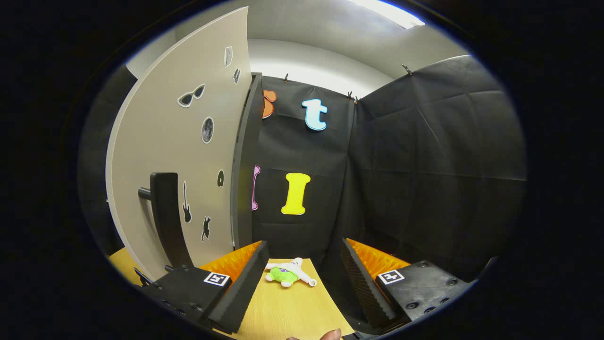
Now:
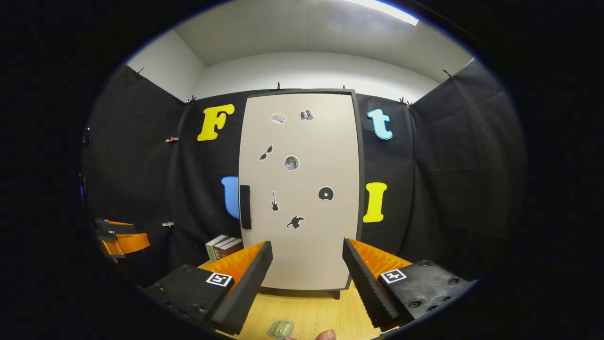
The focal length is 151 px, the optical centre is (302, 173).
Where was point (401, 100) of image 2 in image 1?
[349, 94]
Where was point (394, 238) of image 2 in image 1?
[321, 234]
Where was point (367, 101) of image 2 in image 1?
[307, 91]
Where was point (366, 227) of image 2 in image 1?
[283, 219]
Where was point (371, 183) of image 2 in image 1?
[292, 173]
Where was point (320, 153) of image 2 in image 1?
hidden
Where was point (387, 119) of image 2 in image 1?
[324, 110]
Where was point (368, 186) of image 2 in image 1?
[288, 176]
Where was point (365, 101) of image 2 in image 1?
[305, 90]
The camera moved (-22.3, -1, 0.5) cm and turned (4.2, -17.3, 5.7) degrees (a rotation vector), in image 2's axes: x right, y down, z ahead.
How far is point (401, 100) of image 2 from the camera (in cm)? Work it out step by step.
Match in image 1: (349, 94)
Lens distortion: too large to triangulate
Estimated depth ≈ 93.4 cm
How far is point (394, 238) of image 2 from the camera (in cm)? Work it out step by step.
Match in image 1: (321, 234)
Lens distortion: too large to triangulate
Estimated depth ≈ 89.4 cm
